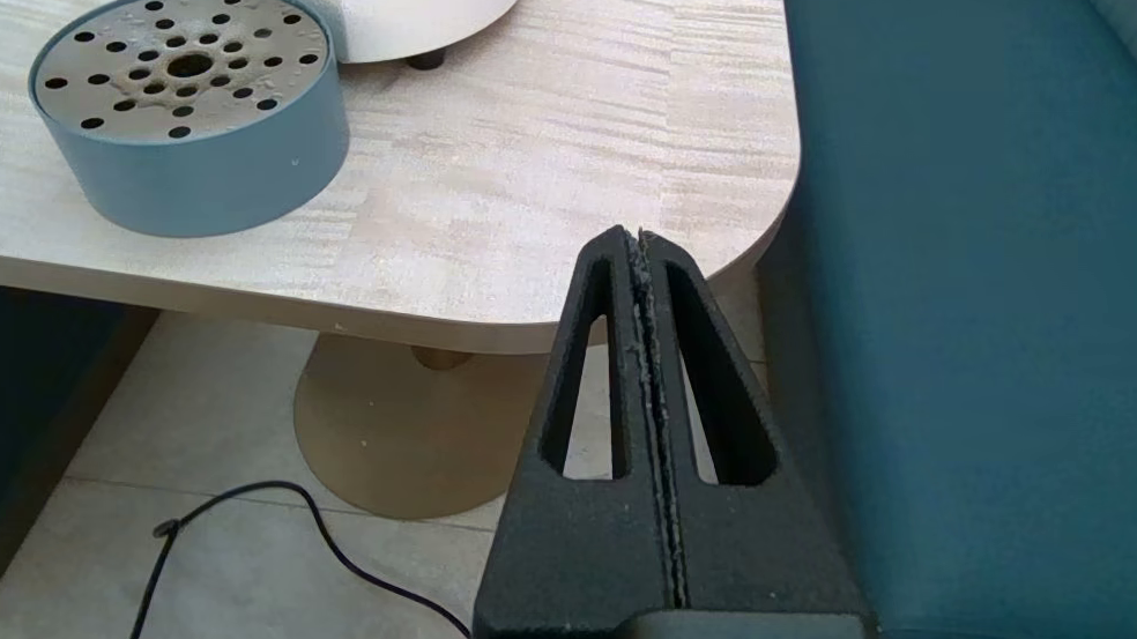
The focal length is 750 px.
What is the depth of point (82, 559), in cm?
93.0
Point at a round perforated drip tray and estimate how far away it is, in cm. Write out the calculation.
Position in the image: (183, 64)
Edges: (34, 90), (328, 41)
Span in the image = sqrt((328 - 34)^2 + (90 - 41)^2) = 298 px
True span ≈ 11.7 cm
Depth = focal length * true span / span in the image = 750 * 11.7 / 298 = 29.4 cm
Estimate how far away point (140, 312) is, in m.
1.105
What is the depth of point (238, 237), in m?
0.313
